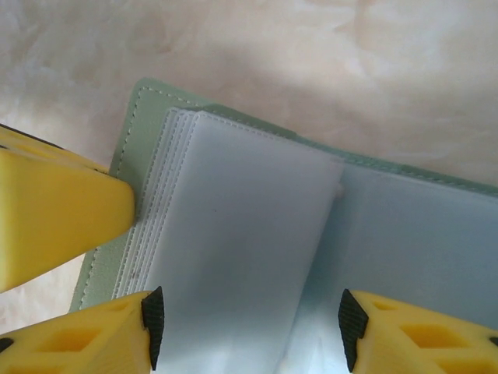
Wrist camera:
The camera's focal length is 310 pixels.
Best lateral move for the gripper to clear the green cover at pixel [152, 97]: right.
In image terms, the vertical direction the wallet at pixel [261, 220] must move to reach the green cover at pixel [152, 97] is up.
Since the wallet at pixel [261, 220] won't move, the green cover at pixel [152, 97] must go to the right in the image to meet it.
